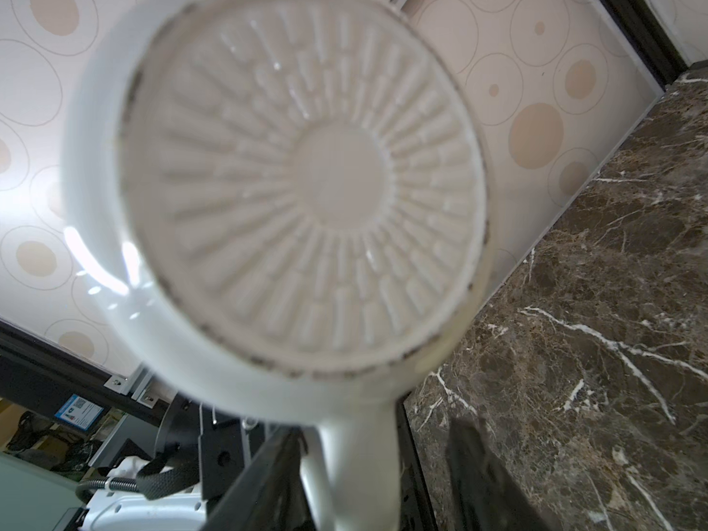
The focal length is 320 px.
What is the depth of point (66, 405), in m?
0.673
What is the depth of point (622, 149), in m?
0.524
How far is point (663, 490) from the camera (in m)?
0.272
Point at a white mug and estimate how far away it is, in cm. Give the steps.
Pixel: (270, 175)
Opposite edges: (160, 377), (454, 79)
Span in pixels = √((454 − 160)² + (377 − 79)²) = 419 px
Real span ≈ 8.4 cm
Distance = focal length × real span / span in pixels = 320 × 8.4 / 419 = 6.4 cm
